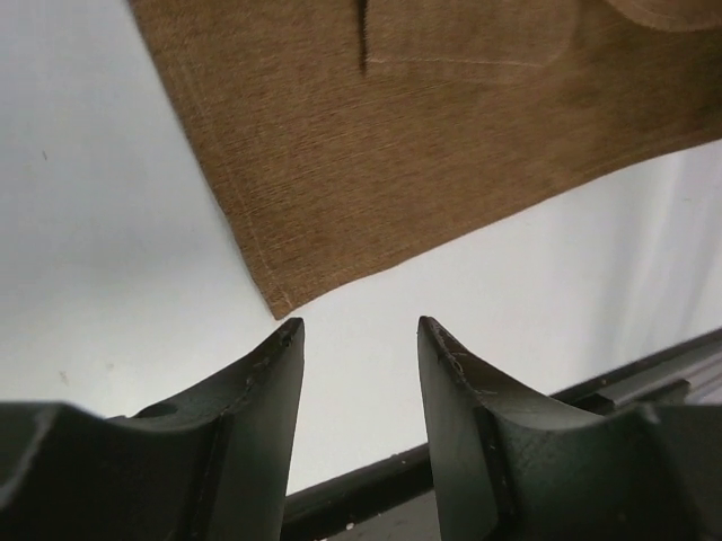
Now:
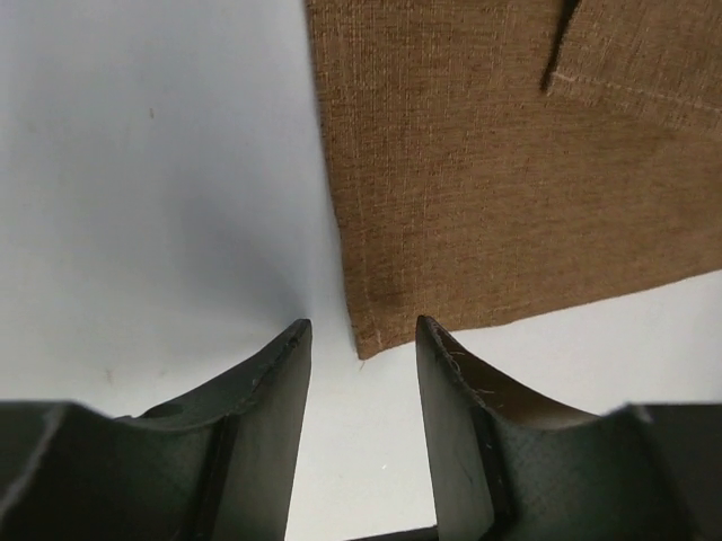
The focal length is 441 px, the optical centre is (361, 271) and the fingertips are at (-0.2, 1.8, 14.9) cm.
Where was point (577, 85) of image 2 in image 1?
[387, 64]
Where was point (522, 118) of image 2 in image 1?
[355, 98]
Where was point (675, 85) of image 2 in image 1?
[460, 50]
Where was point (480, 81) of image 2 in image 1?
[309, 77]
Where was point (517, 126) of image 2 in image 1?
[352, 105]
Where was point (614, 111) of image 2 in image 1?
[424, 78]
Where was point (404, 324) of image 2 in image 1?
[306, 283]
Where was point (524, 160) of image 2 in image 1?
[366, 131]
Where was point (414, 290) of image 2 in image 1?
[306, 254]
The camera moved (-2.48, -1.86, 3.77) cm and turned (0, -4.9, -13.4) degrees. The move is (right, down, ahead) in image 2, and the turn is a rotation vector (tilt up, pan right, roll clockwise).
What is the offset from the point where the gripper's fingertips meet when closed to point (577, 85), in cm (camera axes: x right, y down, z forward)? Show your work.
Match in image 1: (387, 64)
Lens distortion: small
Without the rotation = (387, 64) rotated by (0, 4.9, 13.4) degrees = (473, 77)
Shift in x = 473 - 577 = -104 px
Pixels from centre = 473 - 361 = 112 px
Depth = (focal length × move right - pixels from centre × move ahead) / shift = (441 × (-2.48) - 112 × 3.77) / (-104) = (-1093.68 - 422.24) / (-104) = -1515.92 / (-104) = 14.6 cm
Right of the camera = (x - centre x) × depth / focal length = (577 - 361) × 14.6 / 441 = 7.2 cm
Down from the camera = (y - centre y) × depth / focal length = (85 - 271) × 14.6 / 441 = -6.2 cm
Offset = (right, down, depth) - fingertips = (7.2, -6.2, 14.6) - (-0.2, 1.8, 14.9) = (7.4, -8.0, -0.3) cm
Between the fingers? no
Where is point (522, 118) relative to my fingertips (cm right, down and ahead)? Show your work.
Match in image 1: (355, 98)
Lens distortion: small
Without the rotation = (355, 98) rotated by (0, 4.9, 13.4) degrees = (433, 105)
Shift in x = 433 - 522 = -89 px
Pixels from centre = 433 - 361 = 72 px
Depth = (focal length × move right - pixels from centre × move ahead) / shift = (441 × (-2.48) - 72 × 3.77) / (-89) = (-1093.68 - 271.44) / (-89) = -1365.12 / (-89) = 15.3 cm
Right of the camera = (x - centre x) × depth / focal length = (522 - 361) × 15.3 / 441 = 5.6 cm
Down from the camera = (y - centre y) × depth / focal length = (118 - 271) × 15.3 / 441 = -5.3 cm
Offset = (right, down, depth) - fingertips = (5.6, -5.3, 15.3) - (-0.2, 1.8, 14.9) = (5.8, -7.1, 0.4) cm
Between the fingers? no
